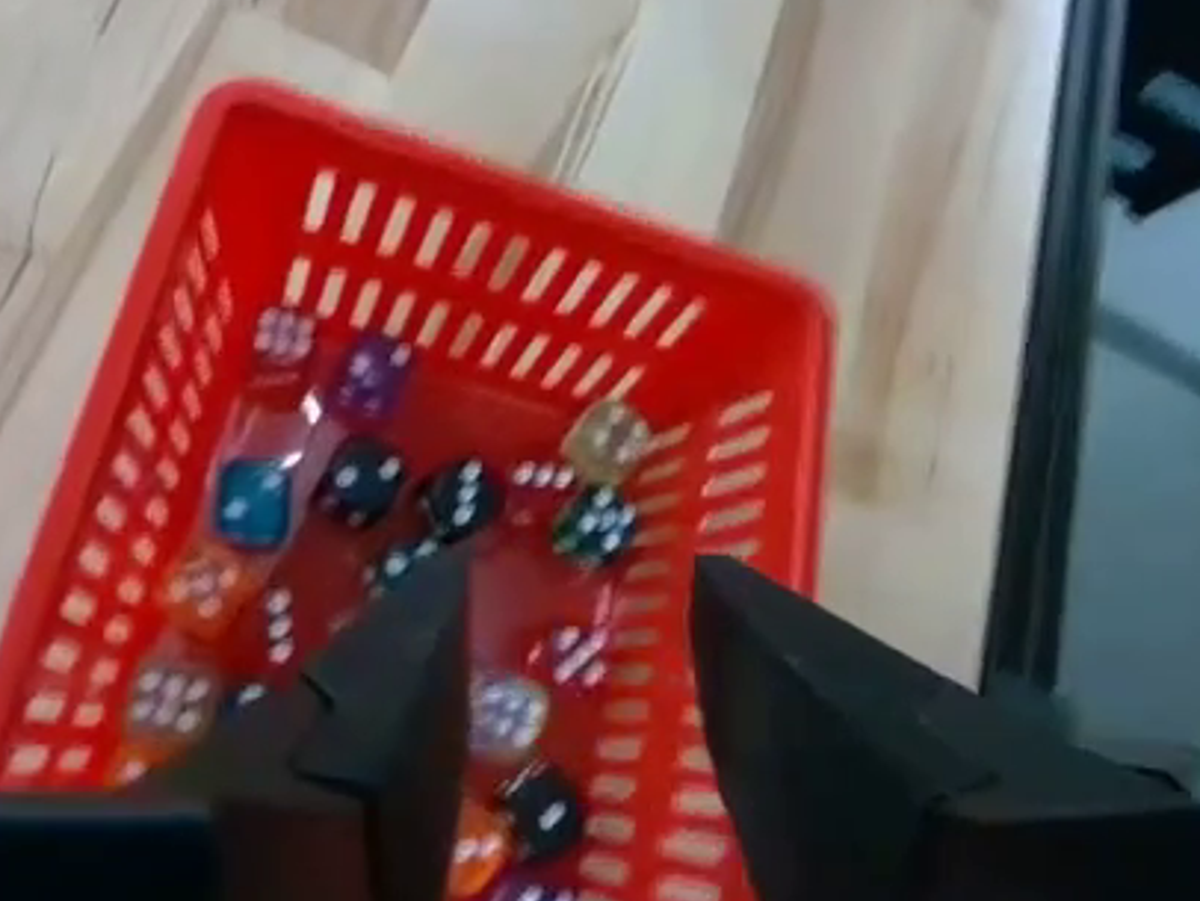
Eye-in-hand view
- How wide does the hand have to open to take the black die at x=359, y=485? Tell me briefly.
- Side to side, the width of the black die at x=359, y=485 is about 1.4 centimetres.
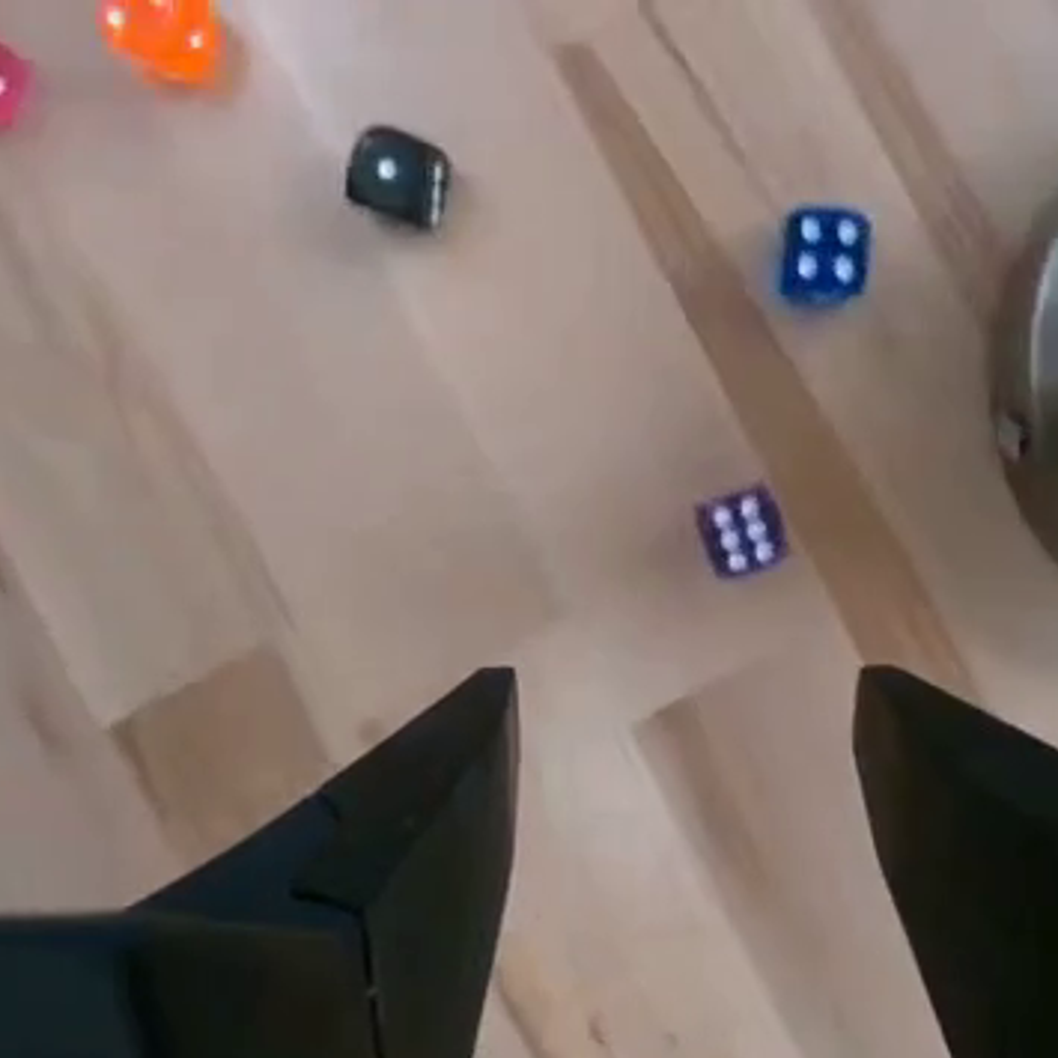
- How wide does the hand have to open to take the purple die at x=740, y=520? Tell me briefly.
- Side to side, the width of the purple die at x=740, y=520 is about 1.4 centimetres.
